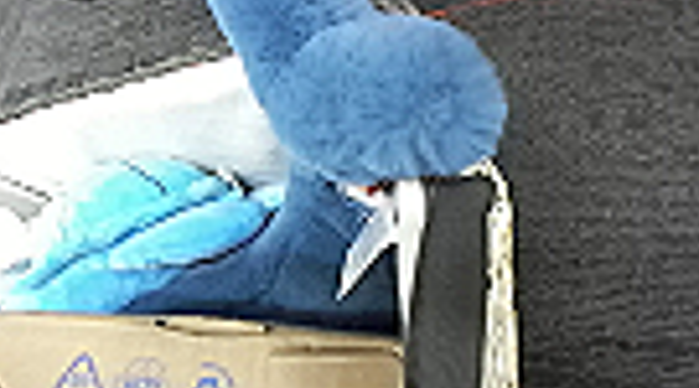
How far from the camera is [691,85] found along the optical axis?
28.1 cm

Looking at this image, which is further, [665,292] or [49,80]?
[49,80]

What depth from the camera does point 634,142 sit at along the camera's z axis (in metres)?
0.283

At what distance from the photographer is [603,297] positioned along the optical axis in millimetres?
259

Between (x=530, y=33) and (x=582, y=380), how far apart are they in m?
0.240

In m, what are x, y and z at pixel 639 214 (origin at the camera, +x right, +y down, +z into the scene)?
(0.167, 0.012, 0.267)

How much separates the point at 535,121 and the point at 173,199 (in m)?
0.242

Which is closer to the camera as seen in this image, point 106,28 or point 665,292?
point 665,292

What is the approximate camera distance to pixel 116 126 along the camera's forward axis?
10.55 inches

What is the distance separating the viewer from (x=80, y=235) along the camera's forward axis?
0.250 m

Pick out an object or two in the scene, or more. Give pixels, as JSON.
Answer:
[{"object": "dull brown cardboard box", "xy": [168, 380]}, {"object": "fuzzy blue plush toy", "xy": [349, 80]}]

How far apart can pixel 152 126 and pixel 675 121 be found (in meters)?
0.309

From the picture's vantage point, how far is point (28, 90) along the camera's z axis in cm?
70.0

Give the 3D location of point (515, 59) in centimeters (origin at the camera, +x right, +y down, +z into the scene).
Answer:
(12.1, -9.9, 34.1)

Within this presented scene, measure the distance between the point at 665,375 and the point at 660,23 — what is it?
0.218 meters

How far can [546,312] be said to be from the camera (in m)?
0.268

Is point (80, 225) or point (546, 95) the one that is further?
point (546, 95)

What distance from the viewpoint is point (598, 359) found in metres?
0.249
